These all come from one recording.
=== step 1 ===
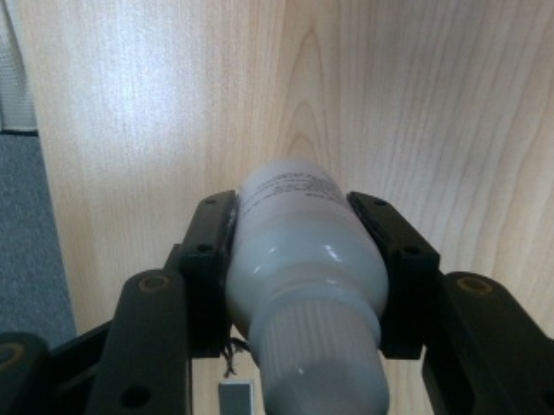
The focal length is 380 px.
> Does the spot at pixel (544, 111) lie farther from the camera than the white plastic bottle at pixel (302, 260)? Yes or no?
yes
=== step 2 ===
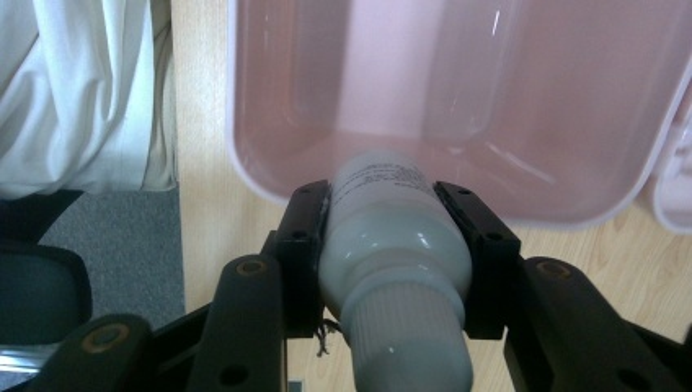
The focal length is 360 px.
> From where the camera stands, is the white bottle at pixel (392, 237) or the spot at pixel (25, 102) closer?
white bottle at pixel (392, 237)
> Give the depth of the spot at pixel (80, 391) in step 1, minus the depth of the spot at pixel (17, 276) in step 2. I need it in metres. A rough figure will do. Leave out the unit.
-0.21
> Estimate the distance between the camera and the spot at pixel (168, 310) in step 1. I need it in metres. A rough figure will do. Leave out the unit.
0.06
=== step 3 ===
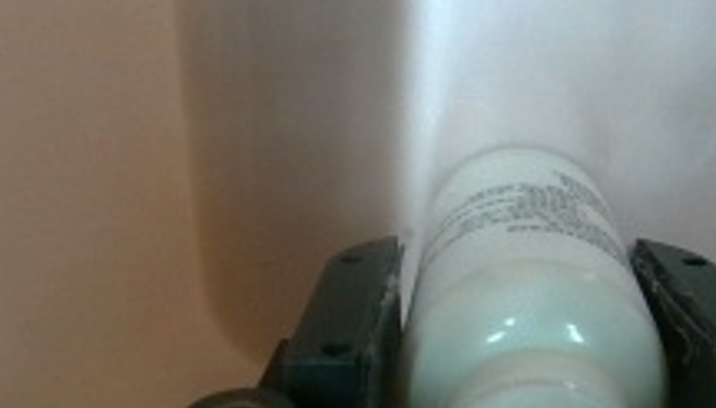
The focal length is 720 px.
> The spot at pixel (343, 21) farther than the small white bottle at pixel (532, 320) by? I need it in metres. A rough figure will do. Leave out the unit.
0.04
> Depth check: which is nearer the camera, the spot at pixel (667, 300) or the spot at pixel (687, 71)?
spot at pixel (667, 300)
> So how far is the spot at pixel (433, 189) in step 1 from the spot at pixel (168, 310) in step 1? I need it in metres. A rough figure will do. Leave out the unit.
0.17
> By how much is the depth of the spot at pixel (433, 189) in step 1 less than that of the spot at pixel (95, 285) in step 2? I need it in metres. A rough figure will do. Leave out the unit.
0.78
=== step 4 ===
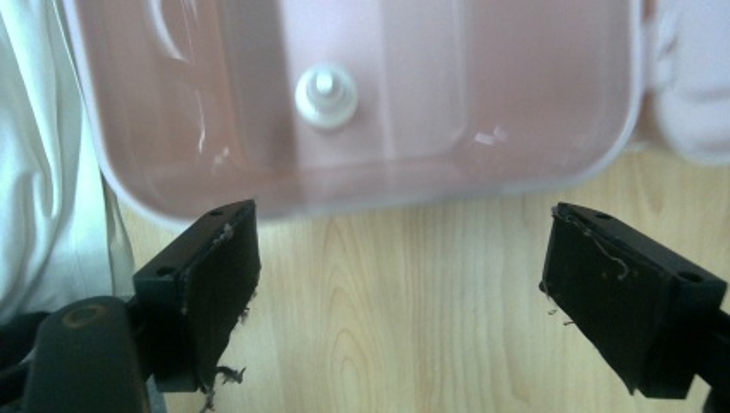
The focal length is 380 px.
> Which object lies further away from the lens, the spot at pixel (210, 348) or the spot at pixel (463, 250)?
spot at pixel (463, 250)
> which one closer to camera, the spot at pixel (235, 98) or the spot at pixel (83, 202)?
spot at pixel (235, 98)
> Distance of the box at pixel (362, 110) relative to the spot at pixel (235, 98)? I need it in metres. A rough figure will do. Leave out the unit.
0.08
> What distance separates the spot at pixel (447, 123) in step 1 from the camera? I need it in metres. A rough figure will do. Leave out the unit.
0.18
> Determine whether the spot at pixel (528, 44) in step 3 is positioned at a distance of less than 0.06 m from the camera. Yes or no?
no
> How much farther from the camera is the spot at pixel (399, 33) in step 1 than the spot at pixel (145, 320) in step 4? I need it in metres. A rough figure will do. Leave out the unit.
0.10
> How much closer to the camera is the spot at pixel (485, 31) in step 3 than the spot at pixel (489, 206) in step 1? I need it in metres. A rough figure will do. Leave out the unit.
0.09
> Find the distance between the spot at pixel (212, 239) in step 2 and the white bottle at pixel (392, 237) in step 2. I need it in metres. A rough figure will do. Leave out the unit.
0.24
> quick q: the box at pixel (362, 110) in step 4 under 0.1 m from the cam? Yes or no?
no
